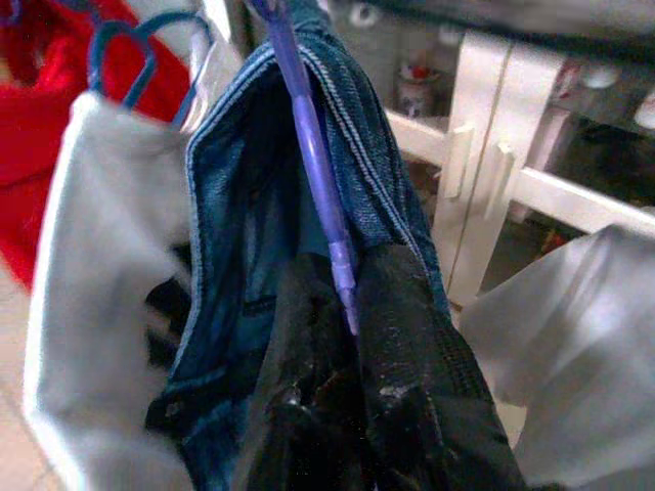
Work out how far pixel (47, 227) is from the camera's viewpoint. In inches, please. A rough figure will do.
7 in.

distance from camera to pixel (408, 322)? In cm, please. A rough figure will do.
6 cm.

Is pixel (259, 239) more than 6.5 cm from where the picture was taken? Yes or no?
Yes.

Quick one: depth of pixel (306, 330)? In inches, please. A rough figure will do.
3 in.

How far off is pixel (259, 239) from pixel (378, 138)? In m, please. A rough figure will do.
0.06 m.

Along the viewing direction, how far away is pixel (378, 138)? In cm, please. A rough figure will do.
10 cm.

